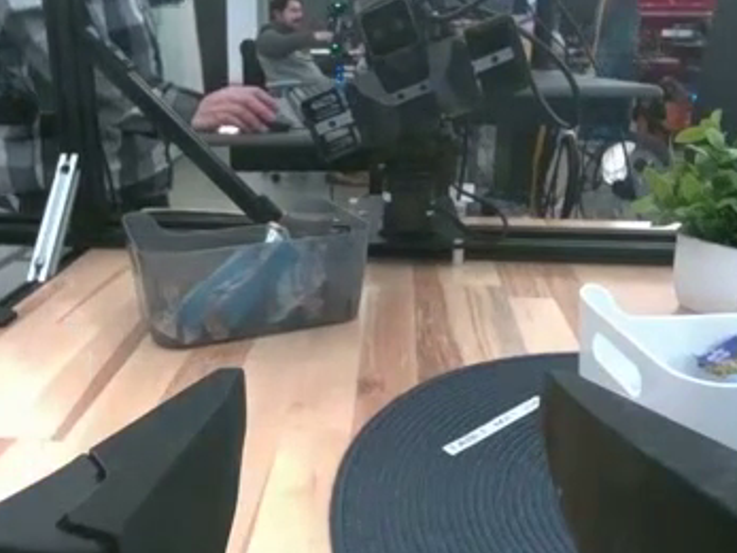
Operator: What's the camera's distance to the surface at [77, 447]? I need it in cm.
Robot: 41.3 cm.
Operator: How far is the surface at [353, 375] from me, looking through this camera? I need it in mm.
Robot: 511 mm.
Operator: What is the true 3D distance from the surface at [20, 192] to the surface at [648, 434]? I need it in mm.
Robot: 882 mm.
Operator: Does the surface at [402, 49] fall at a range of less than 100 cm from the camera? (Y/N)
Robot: Y.
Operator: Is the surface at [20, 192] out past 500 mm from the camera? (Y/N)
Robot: Y.
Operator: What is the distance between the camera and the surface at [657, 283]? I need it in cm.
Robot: 70.6 cm.
